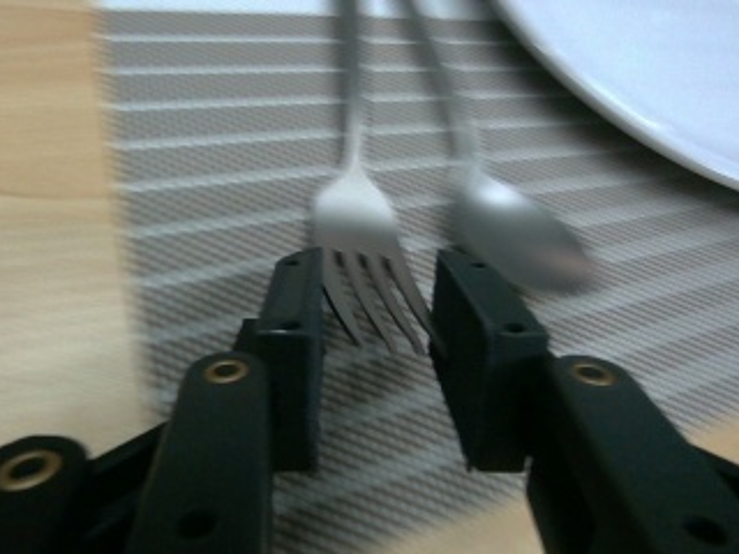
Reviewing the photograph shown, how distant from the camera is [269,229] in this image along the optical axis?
0.12 metres

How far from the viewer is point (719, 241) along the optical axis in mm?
168

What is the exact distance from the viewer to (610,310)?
0.467 feet

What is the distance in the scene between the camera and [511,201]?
148 mm

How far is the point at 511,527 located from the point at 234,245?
0.286 ft

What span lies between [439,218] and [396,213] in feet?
0.04

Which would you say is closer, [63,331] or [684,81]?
[63,331]

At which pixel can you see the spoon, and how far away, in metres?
[513,236], 0.135 metres

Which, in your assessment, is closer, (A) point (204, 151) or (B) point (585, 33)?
(A) point (204, 151)

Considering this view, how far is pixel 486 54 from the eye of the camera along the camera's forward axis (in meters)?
0.18

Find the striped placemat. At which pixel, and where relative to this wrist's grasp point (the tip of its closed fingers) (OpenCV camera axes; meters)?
[222, 174], offset (-0.039, -0.034, 0.012)

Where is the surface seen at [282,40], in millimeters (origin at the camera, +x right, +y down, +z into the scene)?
(-27, -74, 154)

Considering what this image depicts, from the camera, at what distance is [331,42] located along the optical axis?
16.0 centimetres

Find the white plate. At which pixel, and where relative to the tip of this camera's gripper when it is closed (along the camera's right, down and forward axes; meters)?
(698,91), offset (0.124, -0.078, 0.085)

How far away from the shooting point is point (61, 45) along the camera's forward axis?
0.423ft

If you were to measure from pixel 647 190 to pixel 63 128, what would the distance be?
174mm

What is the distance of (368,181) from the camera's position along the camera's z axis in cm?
13.7

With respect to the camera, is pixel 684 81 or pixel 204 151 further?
pixel 684 81

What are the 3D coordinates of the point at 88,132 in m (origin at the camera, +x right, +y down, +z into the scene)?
(-0.070, -0.036, 0.119)

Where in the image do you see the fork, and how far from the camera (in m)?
(370, 250), 0.113 m

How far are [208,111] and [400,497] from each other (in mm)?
107
